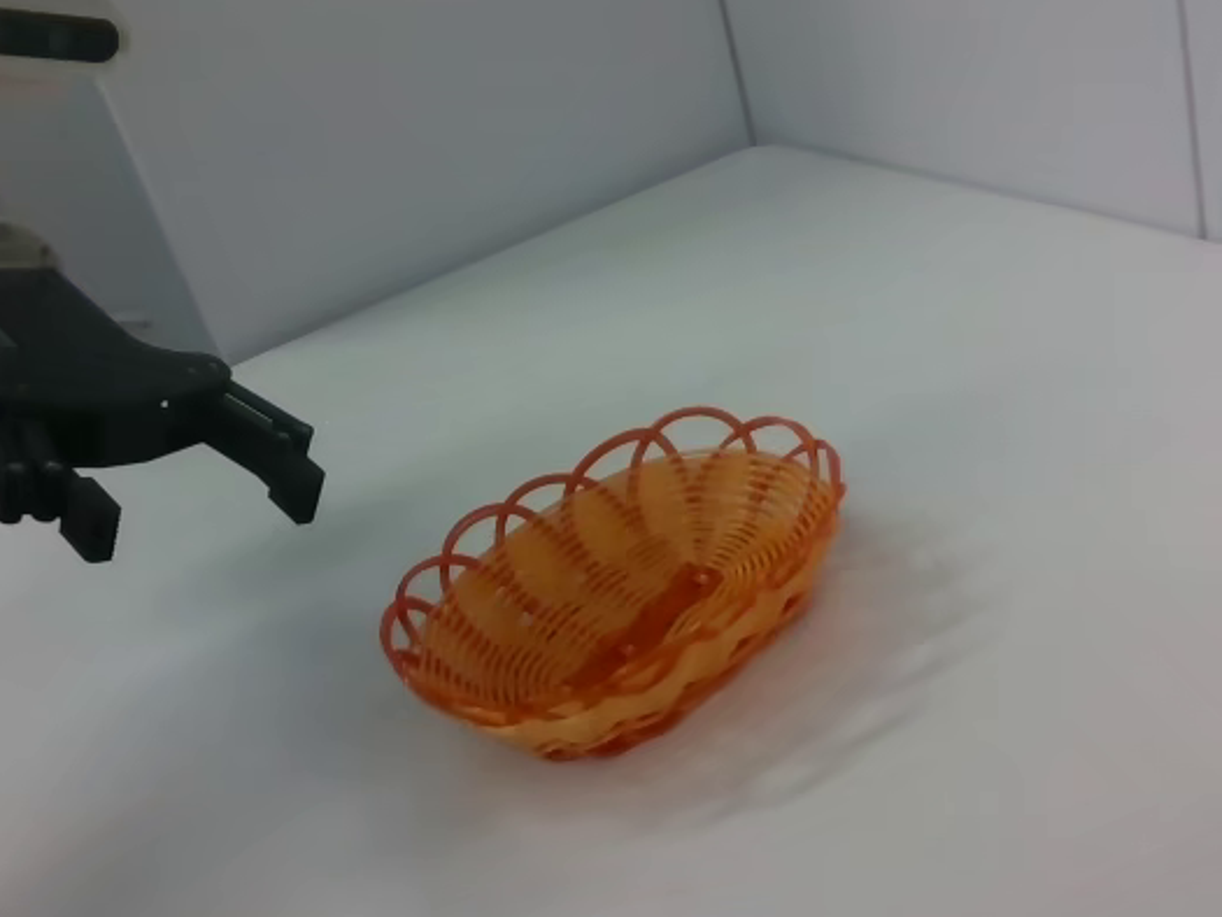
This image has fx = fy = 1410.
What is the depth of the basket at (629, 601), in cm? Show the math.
True size ≈ 16.1 cm
Edge pixels: (422, 700), (838, 477)
Size in pixels = √((838 - 422)² + (700 - 477)²) = 472 px
Distance from the camera = focal length · true size / size in pixels = 1410 · 16.1 / 472 = 48.1 cm
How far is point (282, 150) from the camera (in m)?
0.880
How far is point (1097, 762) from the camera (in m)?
0.381
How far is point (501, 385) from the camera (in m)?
0.736
